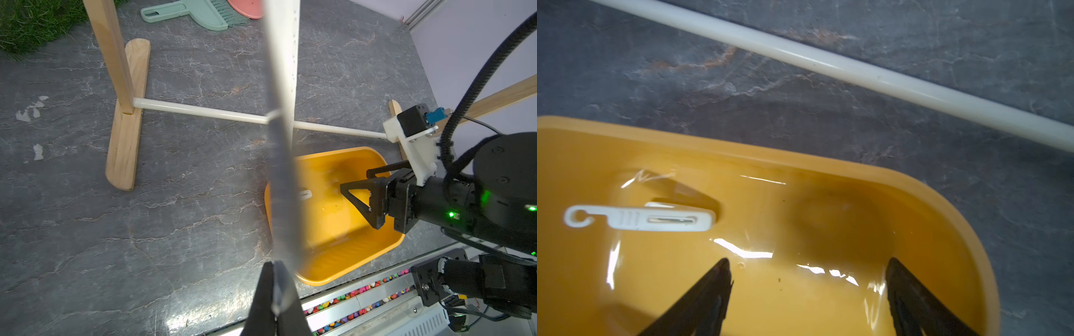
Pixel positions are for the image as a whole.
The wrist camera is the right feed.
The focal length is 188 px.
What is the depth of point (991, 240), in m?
0.126
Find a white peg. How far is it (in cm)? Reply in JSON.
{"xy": [639, 218], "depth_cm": 13.3}
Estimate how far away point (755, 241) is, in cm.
14.0
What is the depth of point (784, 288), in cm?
13.7
